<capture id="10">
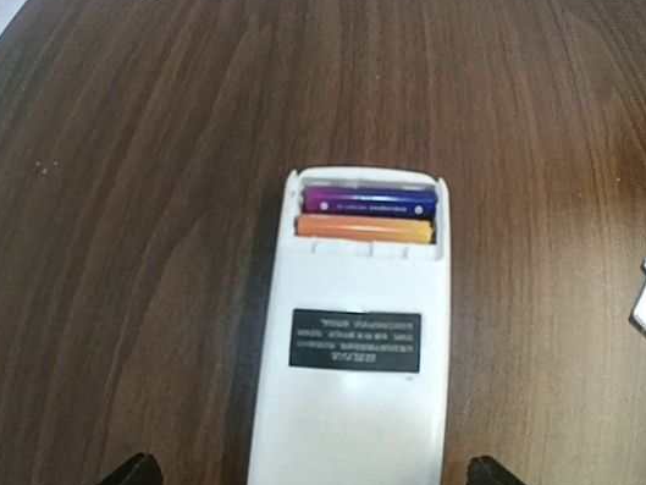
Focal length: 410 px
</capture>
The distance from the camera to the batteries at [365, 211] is one hundred thirty-three millimetres.
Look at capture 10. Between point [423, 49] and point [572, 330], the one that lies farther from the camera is point [423, 49].
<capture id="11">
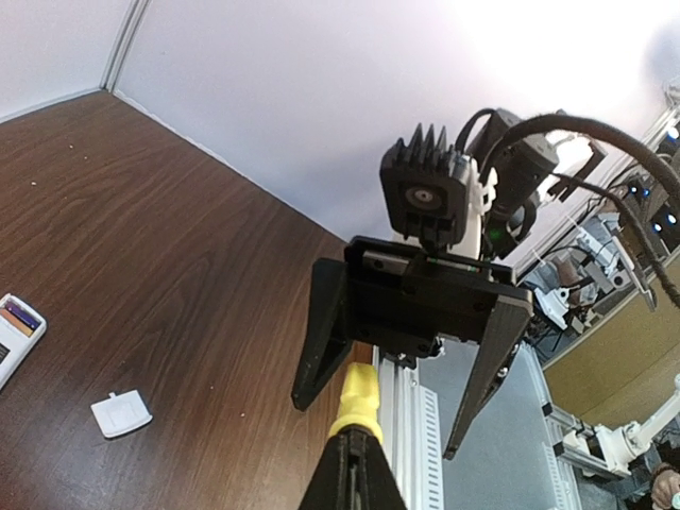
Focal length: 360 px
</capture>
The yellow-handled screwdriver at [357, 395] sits one hundred thirty-six millimetres from the camera.
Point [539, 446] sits six hundred four millimetres from the camera.
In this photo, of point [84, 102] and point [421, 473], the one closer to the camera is point [421, 473].
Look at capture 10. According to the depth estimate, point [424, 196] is one hundred thirty-three millimetres from the camera.
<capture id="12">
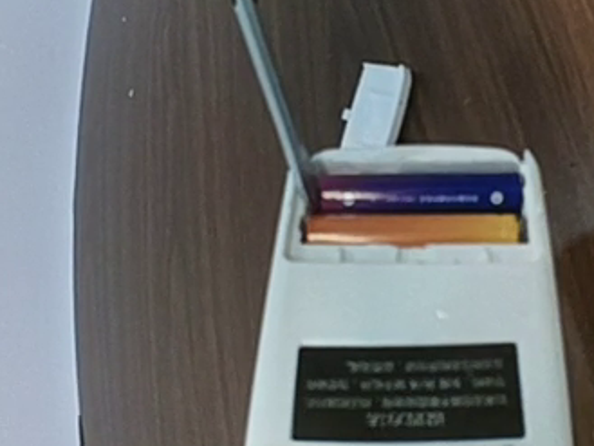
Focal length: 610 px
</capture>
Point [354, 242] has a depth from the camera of one hundred eighteen millimetres.
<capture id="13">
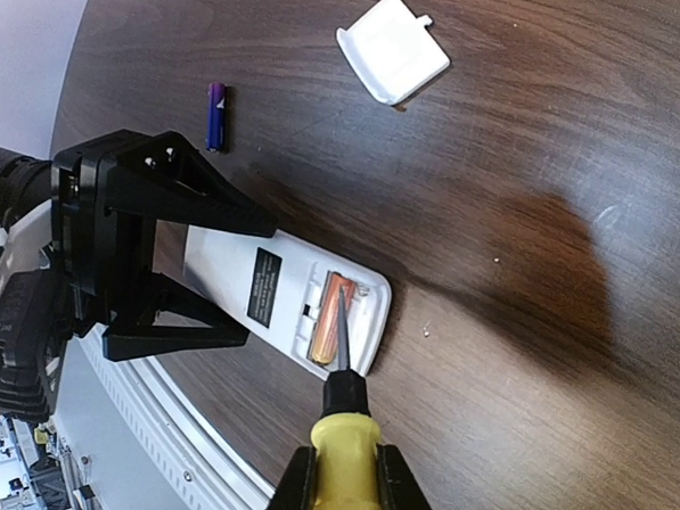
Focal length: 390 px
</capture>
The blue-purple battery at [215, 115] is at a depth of two hundred sixteen millimetres.
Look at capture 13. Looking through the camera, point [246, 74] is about two hundred ten millimetres away.
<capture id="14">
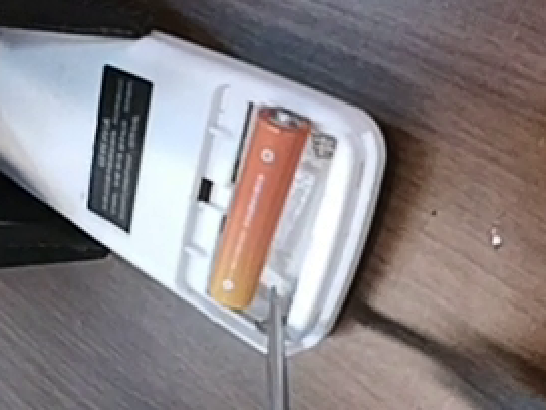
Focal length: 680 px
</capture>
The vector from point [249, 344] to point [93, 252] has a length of forty-eight millimetres.
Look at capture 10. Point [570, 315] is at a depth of one hundred twenty-six millimetres.
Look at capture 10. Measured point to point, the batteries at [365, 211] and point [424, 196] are twenty-one millimetres apart.
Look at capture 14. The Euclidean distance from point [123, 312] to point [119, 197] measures forty-four millimetres.
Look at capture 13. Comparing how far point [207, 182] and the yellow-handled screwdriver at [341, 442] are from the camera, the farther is point [207, 182].
